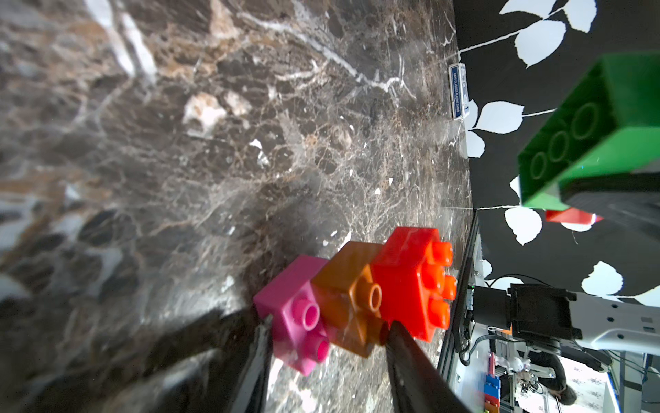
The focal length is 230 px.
Which horizontal and vertical shift centers the end effector on the pink brick @ (301, 345)? 0.4 inches left and 0.0 inches down should do it.
